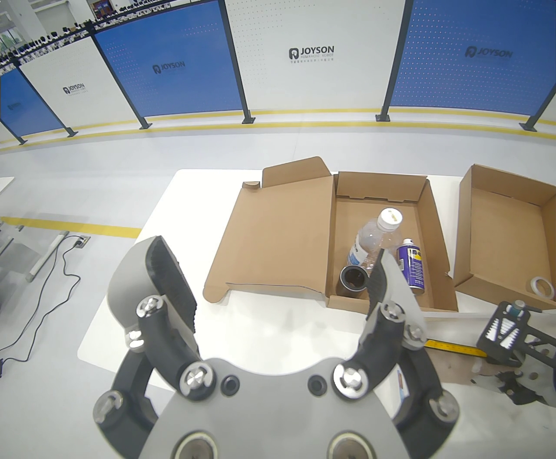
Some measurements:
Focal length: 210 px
Quick check: width of the white cap at pixel (388, 220), in cm? Reply in plain English.
The white cap at pixel (388, 220): about 2.9 cm.
I want to know how far the short black cylinder at pixel (352, 282) is from the camera. Measure in cm. Reply in plain English.
The depth is 37.7 cm.
Which object has the greater depth, the white cap at pixel (388, 220) or the cardboard box at pixel (292, 228)? Reply in plain English.
That would be the cardboard box.
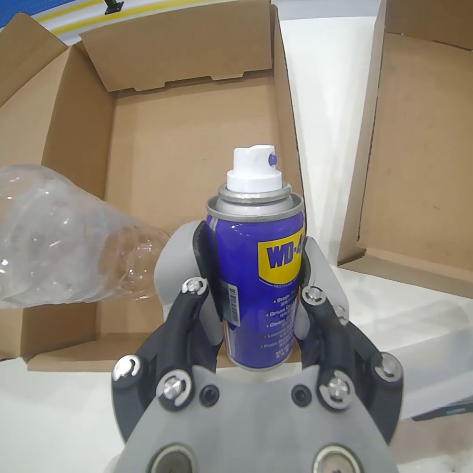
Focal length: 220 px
Quick check: width of the blue spray can at pixel (256, 218), in cm? Reply in plain English.
The blue spray can at pixel (256, 218): about 4.1 cm.
I want to know how far the blue spray can at pixel (256, 218) is from the camera. Measure in cm. Reply in plain English.
The depth is 9.1 cm.
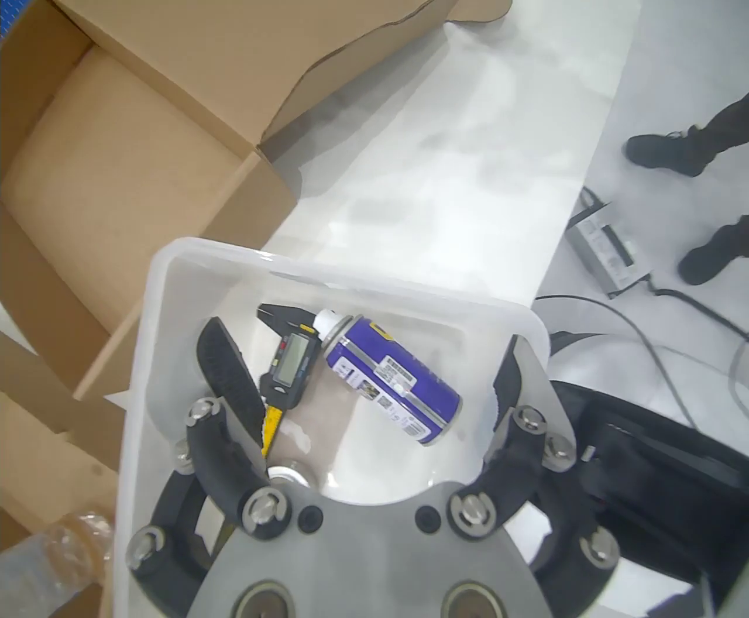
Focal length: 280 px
Quick check: width of the spray can at pixel (373, 363), in cm? Reply in plain English.
The spray can at pixel (373, 363): about 4.2 cm.
I want to know how far the spray can at pixel (373, 363) is from the camera. Measure in cm. Reply in plain English.
The depth is 17.9 cm.
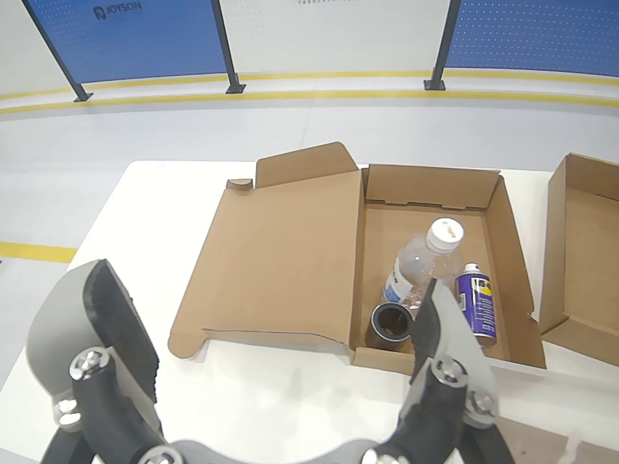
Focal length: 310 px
I want to know how far the white cap at pixel (446, 232) is from the camera. Measure in cm. Reply in plain English.
The depth is 29.2 cm.
